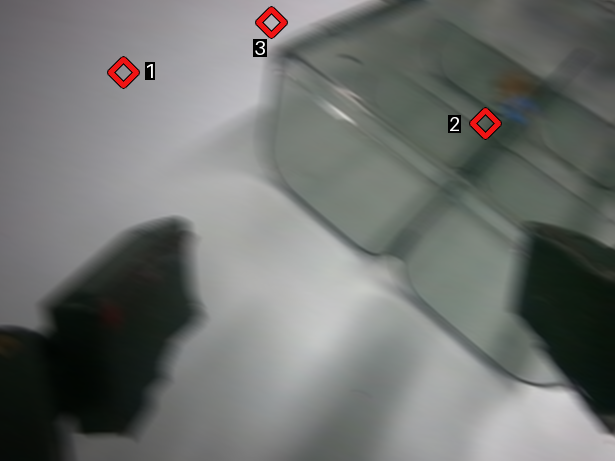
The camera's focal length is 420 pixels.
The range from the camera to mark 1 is 171 millimetres.
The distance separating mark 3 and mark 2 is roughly 119 millimetres.
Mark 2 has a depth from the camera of 199 millimetres.
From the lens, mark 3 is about 214 millimetres away.
